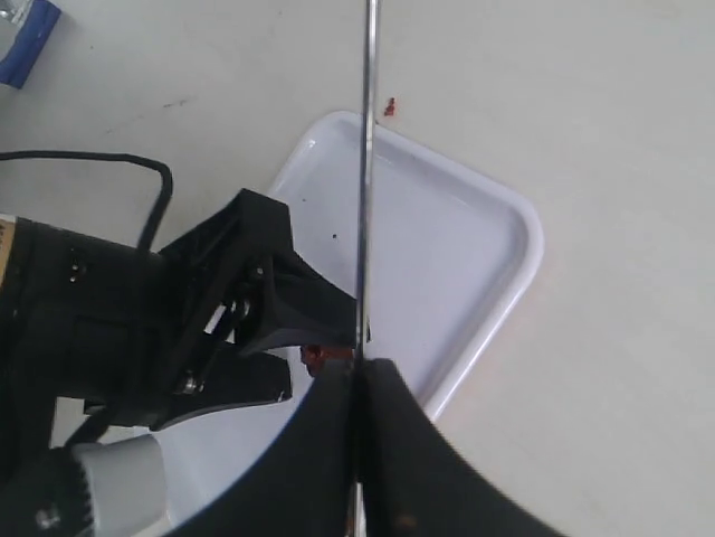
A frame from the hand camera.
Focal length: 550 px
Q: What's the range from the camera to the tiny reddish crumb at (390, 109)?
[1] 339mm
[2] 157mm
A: 1
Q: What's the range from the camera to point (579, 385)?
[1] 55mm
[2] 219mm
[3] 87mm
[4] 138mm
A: 2
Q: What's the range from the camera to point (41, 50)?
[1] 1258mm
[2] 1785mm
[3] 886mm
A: 3
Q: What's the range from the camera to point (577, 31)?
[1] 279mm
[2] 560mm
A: 1
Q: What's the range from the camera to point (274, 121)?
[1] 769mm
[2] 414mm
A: 2
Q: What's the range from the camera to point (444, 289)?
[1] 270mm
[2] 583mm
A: 1
